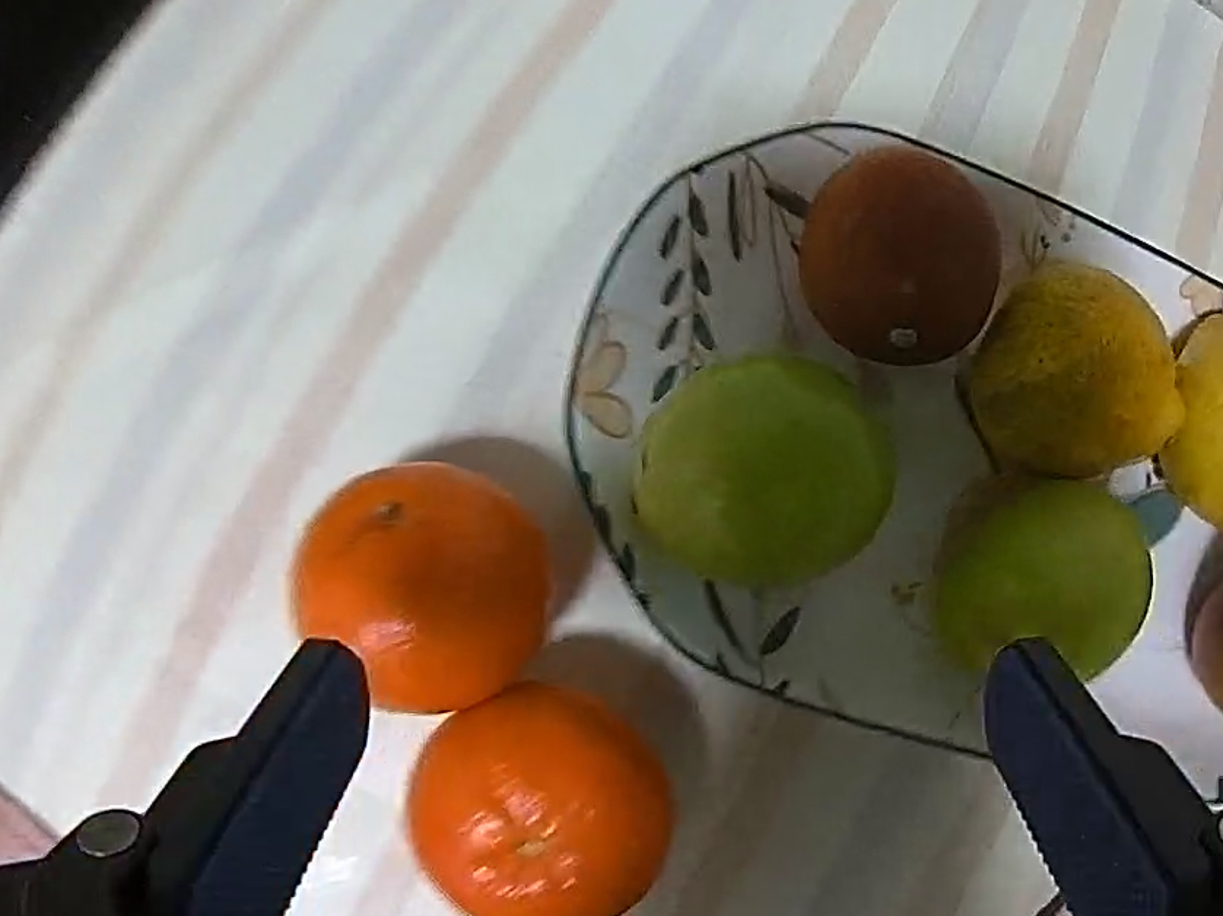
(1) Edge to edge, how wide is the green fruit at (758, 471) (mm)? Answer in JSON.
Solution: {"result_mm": 60}
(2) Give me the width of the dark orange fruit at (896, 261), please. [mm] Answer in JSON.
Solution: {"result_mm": 51}
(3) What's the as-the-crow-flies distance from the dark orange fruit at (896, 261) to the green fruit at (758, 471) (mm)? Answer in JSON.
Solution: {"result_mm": 62}
